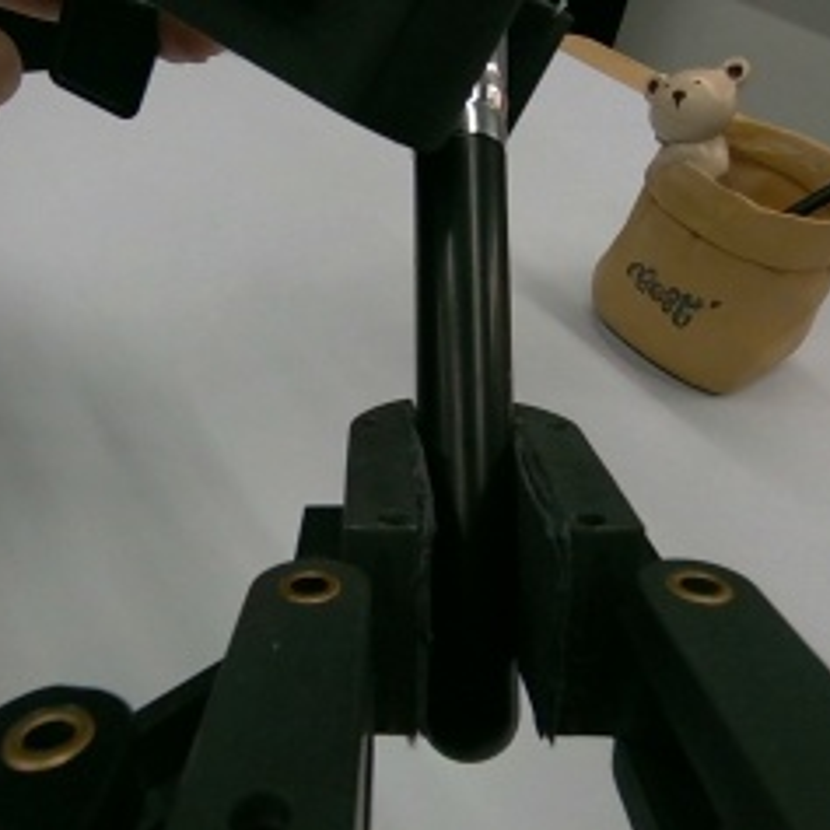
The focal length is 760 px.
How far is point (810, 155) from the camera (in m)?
0.28
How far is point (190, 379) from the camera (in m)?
0.27
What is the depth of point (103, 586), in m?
0.21
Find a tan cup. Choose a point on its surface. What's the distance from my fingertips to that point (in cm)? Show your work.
Where the fingertips would meet: at (450, 464), depth ≈ 11.2 cm
Tan cup: at (719, 267), depth ≈ 26.0 cm
Ahead = object depth - fingertip depth = 26.0 - 11.2 = 14.8 cm
Right of the fingertips ≈ 10.4 cm
Down from the fingertips ≈ -5.9 cm
Total distance = sqrt(ahead^2 + right^2 + down^2) = sqrt(14.8^2 + 10.4^2 + (-5.9)^2) = 19.0 cm
